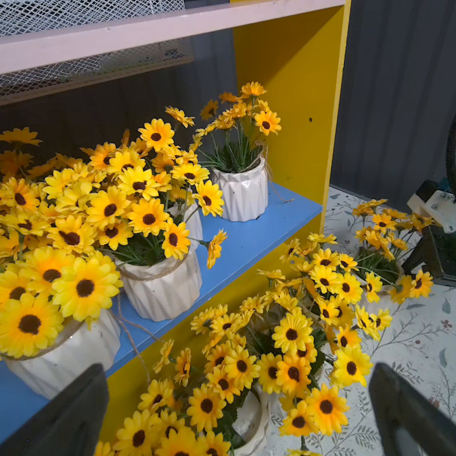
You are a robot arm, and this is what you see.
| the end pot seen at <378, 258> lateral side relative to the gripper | right |
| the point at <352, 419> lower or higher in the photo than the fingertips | lower |
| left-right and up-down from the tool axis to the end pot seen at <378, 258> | 210 mm right and 136 mm down |
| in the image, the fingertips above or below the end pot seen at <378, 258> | below |
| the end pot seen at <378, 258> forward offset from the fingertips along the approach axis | 272 mm |
